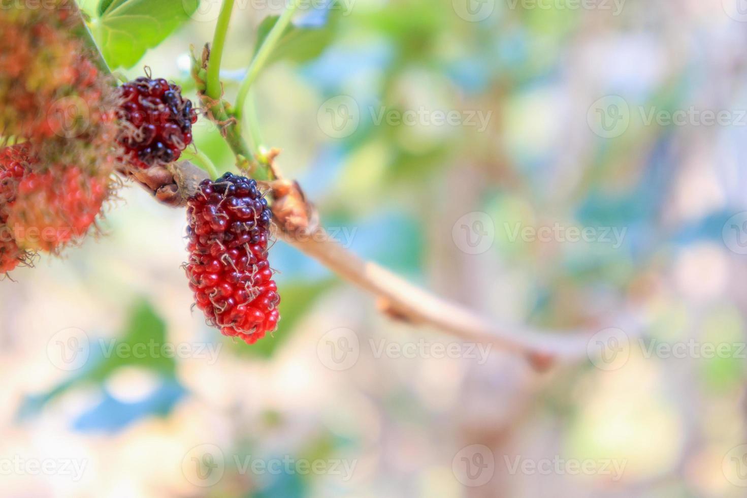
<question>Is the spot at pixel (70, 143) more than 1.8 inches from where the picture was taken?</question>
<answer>Yes</answer>
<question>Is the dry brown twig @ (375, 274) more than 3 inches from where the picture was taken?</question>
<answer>Yes</answer>
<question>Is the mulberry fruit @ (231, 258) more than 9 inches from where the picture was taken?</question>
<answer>No</answer>
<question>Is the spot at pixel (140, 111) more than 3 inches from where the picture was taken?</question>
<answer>Yes</answer>
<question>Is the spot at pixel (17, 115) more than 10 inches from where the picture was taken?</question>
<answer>No</answer>
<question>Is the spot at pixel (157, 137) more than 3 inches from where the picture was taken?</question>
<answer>Yes</answer>
